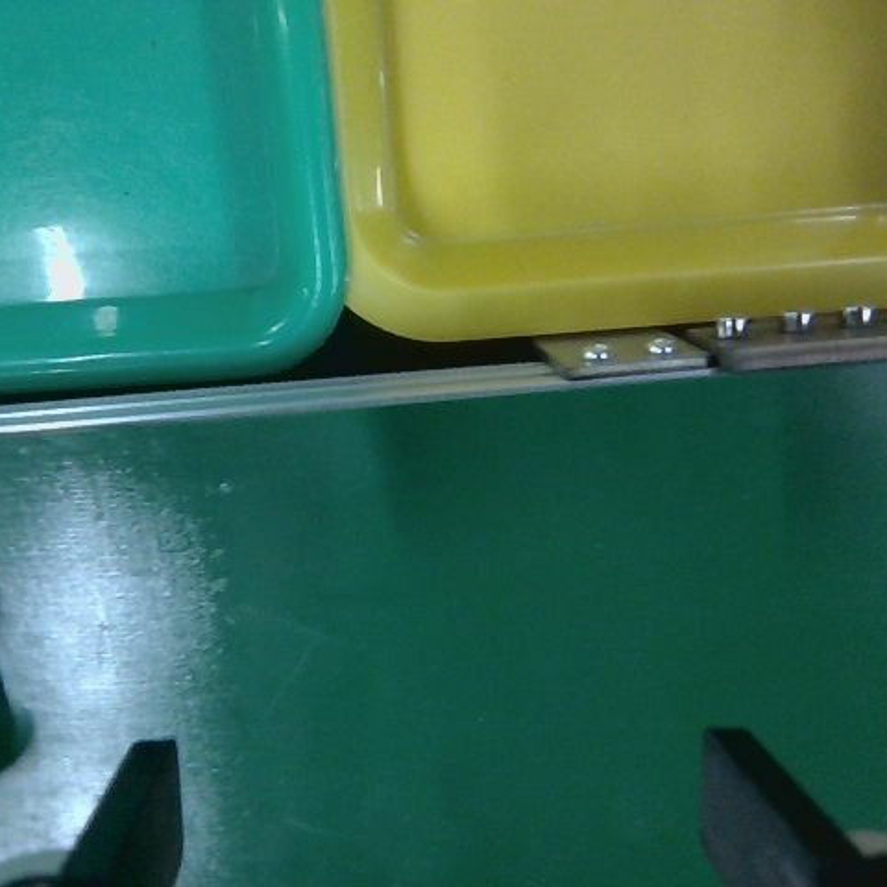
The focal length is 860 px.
To reach the yellow tray at pixel (566, 165), the hand has to go right.
The sideways and vertical offset from the gripper's axis to the green tray at pixel (37, 194) is 11 cm left and 12 cm up.
Along where the gripper points, the separation between its tips and the green tray at pixel (37, 194) is 10 cm.
